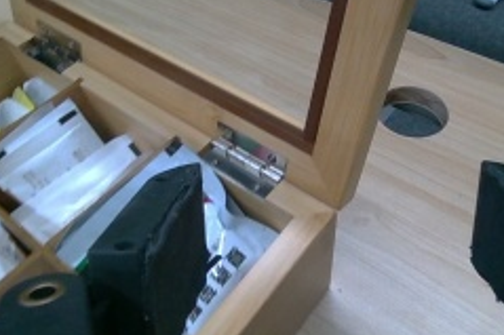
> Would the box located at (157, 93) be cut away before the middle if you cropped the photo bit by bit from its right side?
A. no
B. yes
A
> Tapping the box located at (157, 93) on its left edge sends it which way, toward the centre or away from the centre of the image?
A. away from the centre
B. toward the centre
B
